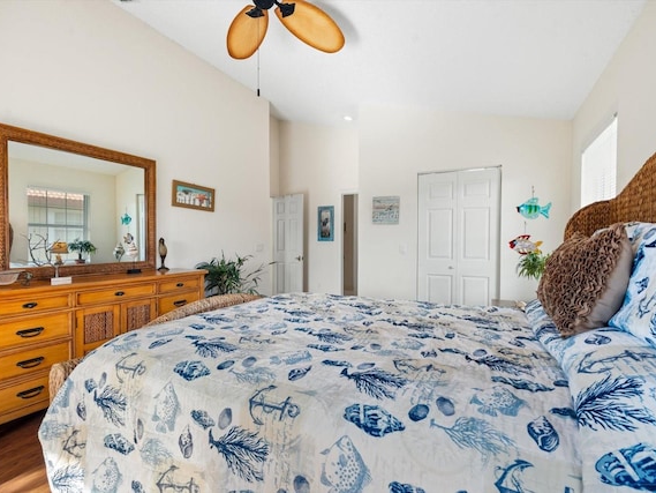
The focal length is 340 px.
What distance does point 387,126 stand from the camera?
166 inches

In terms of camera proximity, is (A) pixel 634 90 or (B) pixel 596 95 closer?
(A) pixel 634 90

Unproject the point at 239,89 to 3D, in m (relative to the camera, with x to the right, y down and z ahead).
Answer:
(-1.14, -2.02, 4.36)

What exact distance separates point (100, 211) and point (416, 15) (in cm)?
289

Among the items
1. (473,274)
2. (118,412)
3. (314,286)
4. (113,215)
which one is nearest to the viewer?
(118,412)

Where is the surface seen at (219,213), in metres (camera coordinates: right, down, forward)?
(-1.32, -0.41, 4.15)

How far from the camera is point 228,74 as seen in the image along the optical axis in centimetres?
416

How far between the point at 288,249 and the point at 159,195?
2.50m

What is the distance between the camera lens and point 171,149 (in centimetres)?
354

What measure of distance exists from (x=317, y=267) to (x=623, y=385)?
16.4 ft

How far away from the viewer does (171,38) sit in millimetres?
3506

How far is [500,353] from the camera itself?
3.62 feet

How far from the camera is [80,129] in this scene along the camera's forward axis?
279cm

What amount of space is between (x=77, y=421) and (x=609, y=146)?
350 centimetres

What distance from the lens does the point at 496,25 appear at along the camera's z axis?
2210 millimetres

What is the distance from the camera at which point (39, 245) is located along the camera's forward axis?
2.49 metres

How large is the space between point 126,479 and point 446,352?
1.11 m

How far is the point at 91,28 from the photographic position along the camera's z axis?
2.86m

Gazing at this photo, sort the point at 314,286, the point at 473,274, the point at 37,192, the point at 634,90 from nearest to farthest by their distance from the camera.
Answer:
the point at 634,90 < the point at 37,192 < the point at 473,274 < the point at 314,286

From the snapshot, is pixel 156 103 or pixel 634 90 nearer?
pixel 634 90

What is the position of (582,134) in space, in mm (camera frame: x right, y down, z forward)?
(2252, -986, 2929)

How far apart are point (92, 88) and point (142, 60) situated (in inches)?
24.8
